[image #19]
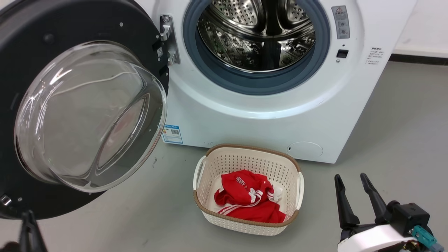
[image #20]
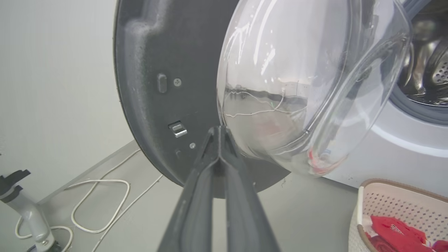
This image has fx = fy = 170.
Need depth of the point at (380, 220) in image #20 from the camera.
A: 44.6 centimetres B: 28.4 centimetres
A: 44.6 centimetres
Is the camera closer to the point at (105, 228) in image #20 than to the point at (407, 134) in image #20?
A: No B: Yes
A: No
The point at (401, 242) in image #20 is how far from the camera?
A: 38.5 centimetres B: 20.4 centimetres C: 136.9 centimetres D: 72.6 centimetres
A: 38.5 centimetres
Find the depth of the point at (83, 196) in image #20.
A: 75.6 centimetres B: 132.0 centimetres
A: 75.6 centimetres
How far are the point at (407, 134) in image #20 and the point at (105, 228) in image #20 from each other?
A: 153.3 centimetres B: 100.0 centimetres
B: 100.0 centimetres
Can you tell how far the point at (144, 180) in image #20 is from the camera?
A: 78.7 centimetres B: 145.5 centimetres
A: 78.7 centimetres
